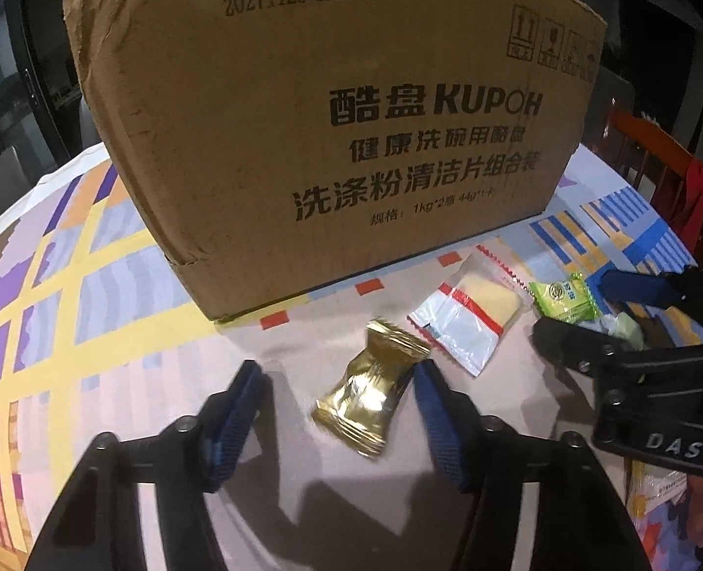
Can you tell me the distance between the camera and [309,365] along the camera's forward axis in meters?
0.127

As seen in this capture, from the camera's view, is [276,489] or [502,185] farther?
[502,185]

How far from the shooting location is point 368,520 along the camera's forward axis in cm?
8.8

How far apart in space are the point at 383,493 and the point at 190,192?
0.124 meters

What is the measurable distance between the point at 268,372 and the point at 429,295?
0.085m

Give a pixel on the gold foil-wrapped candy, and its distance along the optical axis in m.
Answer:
(371, 392), 0.110 m

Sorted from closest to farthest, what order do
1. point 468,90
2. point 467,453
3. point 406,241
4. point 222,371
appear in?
point 467,453 → point 468,90 → point 222,371 → point 406,241

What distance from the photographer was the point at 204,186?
80 mm

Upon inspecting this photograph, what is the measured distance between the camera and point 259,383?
0.110 meters

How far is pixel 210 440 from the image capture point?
0.065 meters

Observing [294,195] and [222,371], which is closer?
[294,195]

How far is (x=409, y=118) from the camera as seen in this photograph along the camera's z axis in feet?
0.295

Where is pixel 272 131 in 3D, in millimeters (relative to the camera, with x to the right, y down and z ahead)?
(-22, -44, 77)

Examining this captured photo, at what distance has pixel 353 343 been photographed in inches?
5.24

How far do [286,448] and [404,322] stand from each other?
77 mm

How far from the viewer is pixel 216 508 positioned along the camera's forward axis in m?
0.087

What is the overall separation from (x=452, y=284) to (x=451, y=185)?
4.7cm

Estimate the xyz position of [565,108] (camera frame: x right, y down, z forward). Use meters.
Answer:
(0.113, -0.092, 0.107)
